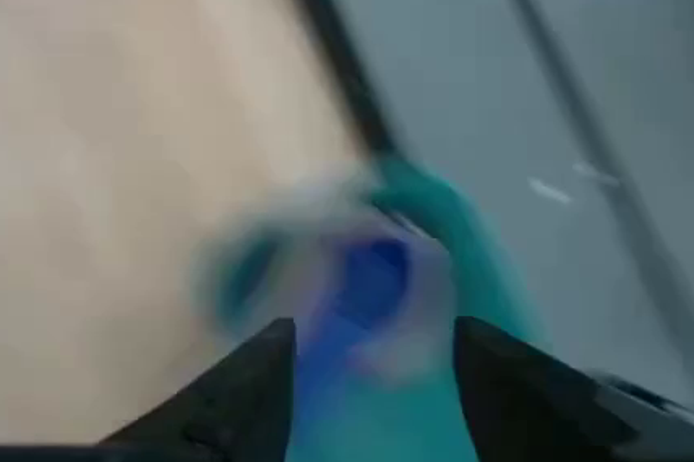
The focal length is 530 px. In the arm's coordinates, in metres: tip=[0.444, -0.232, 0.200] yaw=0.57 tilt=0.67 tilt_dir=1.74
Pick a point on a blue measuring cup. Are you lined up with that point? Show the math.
Blue measuring cup: pixel (367, 284)
Going straight down, the gripper lands at: (230, 364)
Error right in the picture ~ 0.056 m
Error up in the picture ~ 0.038 m
Picture right, in the arm's axes = (cos(yaw), sin(yaw)) = (cos(0.57), sin(0.57)) = (0.842, 0.540)
Picture up, in the arm's axes = (-sin(yaw), cos(yaw)) = (-0.540, 0.842)
Move = error right * picture right + error up * picture up = 0.056 * (0.842, 0.540) + 0.038 * (-0.540, 0.842) = (0.027, 0.062) m
Goal = tip + move = (0.444, -0.232) + (0.027, 0.062) = (0.471, -0.170) m
Length of the move = sqrt(0.027**2 + 0.062**2) = 0.068 m
Lined up (within 0.02 m)? 0.068 >= 0.02, so no
